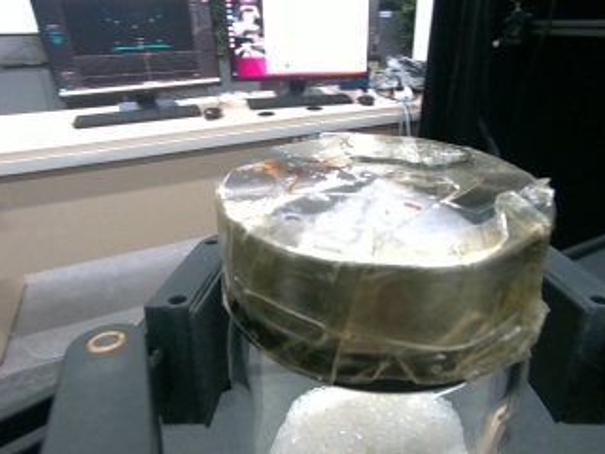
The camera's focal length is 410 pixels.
depth to pixel x=490, y=86 - 118 centimeters
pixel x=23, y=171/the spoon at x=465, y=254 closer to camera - no spoon in view
3D dist pixel x=82, y=173 to pixel x=207, y=322 - 140 centimeters
jar (x, y) - x=377, y=256
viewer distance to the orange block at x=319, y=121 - not visible
